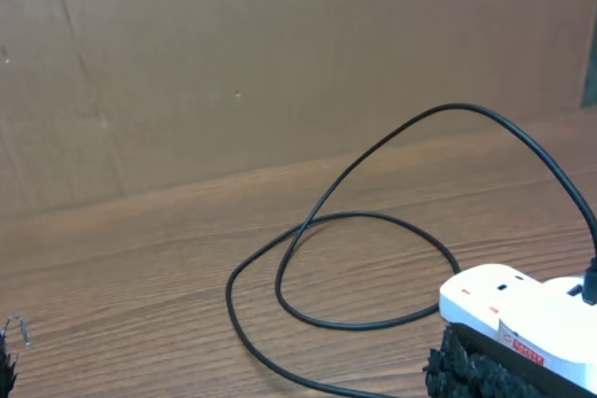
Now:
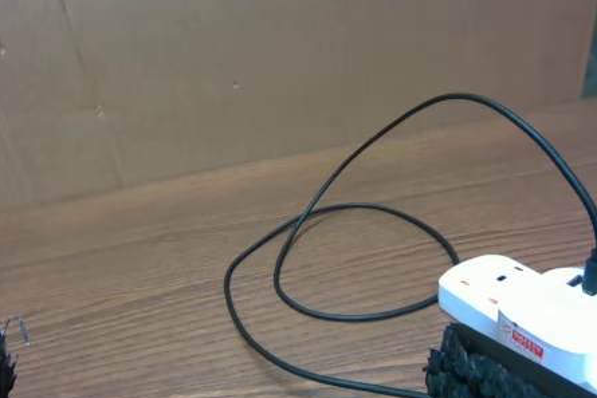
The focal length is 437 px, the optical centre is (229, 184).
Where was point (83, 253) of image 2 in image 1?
[86, 261]
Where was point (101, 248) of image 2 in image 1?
[103, 256]
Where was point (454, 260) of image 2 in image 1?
[455, 269]
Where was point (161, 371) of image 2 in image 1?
[163, 380]
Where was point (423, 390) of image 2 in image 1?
[424, 397]
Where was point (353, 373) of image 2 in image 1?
[354, 381]
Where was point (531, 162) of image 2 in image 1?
[532, 171]
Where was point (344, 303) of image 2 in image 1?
[345, 312]
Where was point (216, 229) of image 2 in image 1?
[218, 237]
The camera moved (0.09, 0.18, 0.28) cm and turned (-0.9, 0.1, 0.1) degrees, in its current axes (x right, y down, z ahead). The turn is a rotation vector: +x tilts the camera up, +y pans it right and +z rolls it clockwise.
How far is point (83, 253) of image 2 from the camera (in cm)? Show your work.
In image 1: (86, 261)
Lens distortion: small
Without the rotation = (86, 261) rotated by (0.9, -0.1, -0.1) degrees = (86, 254)
Disparity in x = 86 - 83 = 3 px, too small to triangulate
Depth ~ 50.3 cm
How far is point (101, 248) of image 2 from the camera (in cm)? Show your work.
In image 1: (103, 256)
Lens distortion: small
Without the rotation = (103, 256) rotated by (0.9, -0.1, -0.1) degrees = (103, 249)
Disparity in x = 103 - 101 = 2 px, too small to triangulate
Depth ~ 50.7 cm
